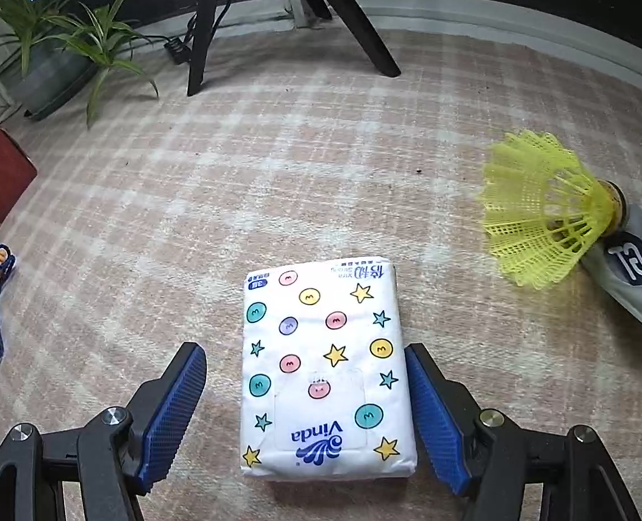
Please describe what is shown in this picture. A gripper with blue pads is positioned around a white tissue pack decorated with smiling faces and stars on a checked cloth, with a yellow shuttlecock to the right and a potted plant in the background.
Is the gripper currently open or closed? It is open.
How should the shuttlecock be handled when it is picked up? It should be grasped gently so that its skirt is not bent.
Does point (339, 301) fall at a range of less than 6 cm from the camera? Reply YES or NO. NO
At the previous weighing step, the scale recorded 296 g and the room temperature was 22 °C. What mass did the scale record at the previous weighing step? 296 g
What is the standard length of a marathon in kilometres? Approximately 42.195 kilometres.
